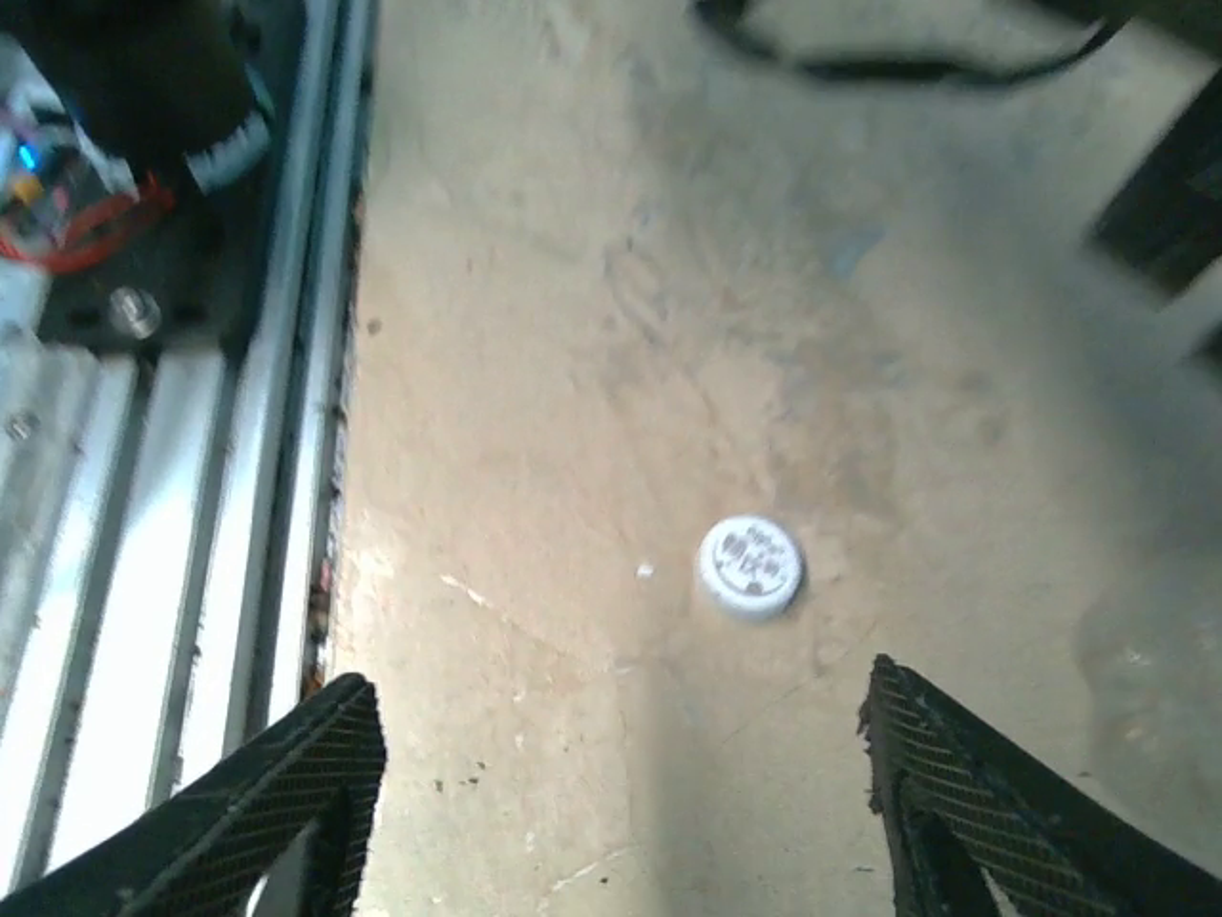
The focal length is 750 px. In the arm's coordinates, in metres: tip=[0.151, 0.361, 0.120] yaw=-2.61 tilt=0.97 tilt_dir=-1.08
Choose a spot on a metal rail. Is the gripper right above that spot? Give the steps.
Metal rail: pixel (172, 574)
Spot straight below the gripper: (603, 780)
Gap right in the picture ≈ -0.128 m
Gap up in the picture ≈ 0.056 m
Picture right, in the arm's axes = (cos(yaw), sin(yaw)) = (cos(-2.61), sin(-2.61)) = (-0.862, -0.507)
Picture up, in the arm's axes = (-sin(yaw), cos(yaw)) = (0.507, -0.862)
Move = gap right · picture right + gap up · picture up = -0.128 · (-0.862, -0.507) + 0.056 · (0.507, -0.862) = (0.139, 0.017) m
New position = tip + move = (0.151, 0.361) + (0.139, 0.017) = (0.290, 0.378) m
Length of the move = √(0.139² + 0.017²) = 0.140 m
Lined up (within 0.02 m)? 0.140 ≥ 0.02, so no
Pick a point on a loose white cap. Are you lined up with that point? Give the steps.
Loose white cap: pixel (751, 566)
Spot straight below the gripper: (603, 780)
Gap right in the picture ≈ 0.042 m
Gap up in the picture ≈ 0.056 m
Picture right, in the arm's axes = (cos(yaw), sin(yaw)) = (cos(-2.61), sin(-2.61)) = (-0.862, -0.507)
Picture up, in the arm's axes = (-sin(yaw), cos(yaw)) = (0.507, -0.862)
Move = gap right · picture right + gap up · picture up = 0.042 · (-0.862, -0.507) + 0.056 · (0.507, -0.862) = (-0.008, -0.070) m
New position = tip + move = (0.151, 0.361) + (-0.008, -0.070) = (0.143, 0.291) m
Length of the move = √((-0.008)² + (-0.070)²) = 0.070 m
Lined up (within 0.02 m)? 0.070 ≥ 0.02, so no
